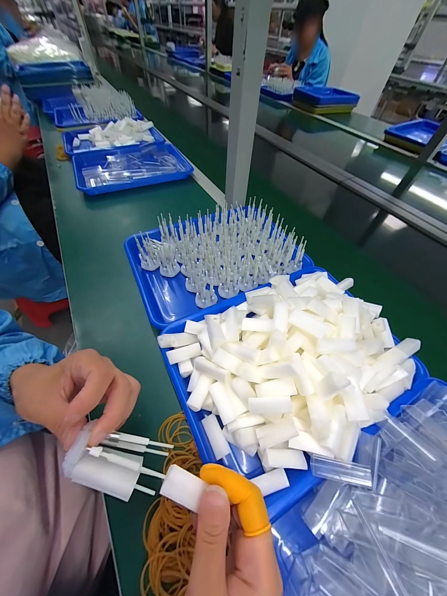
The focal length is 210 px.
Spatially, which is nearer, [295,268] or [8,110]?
[295,268]

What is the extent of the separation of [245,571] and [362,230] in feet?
5.063

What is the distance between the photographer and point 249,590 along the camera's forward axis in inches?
5.04

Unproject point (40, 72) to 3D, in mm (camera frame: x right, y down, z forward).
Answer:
(-1068, -1314, 1229)

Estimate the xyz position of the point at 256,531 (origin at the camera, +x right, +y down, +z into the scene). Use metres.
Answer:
(0.023, 0.159, 0.144)

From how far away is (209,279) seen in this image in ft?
1.332

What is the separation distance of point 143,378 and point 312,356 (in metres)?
0.243

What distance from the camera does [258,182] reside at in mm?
1234

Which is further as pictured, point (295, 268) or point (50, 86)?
point (50, 86)

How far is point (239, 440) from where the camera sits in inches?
9.44

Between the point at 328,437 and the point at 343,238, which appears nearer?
the point at 328,437

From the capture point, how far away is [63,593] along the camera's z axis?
0.724 feet

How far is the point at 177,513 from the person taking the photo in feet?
0.709

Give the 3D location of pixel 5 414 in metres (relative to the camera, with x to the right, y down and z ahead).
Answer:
(-0.216, 0.116, 0.209)

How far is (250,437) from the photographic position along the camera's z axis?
9.57 inches

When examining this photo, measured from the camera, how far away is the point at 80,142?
0.829m

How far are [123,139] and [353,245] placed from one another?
1355 mm

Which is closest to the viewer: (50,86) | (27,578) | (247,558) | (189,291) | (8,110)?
(247,558)

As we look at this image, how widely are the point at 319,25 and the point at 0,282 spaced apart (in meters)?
2.517

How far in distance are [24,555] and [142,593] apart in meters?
0.110

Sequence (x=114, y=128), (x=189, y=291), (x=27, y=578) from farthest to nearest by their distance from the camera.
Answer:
(x=114, y=128)
(x=189, y=291)
(x=27, y=578)

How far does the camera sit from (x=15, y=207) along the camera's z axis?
0.734m

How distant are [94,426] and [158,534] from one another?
0.495 feet
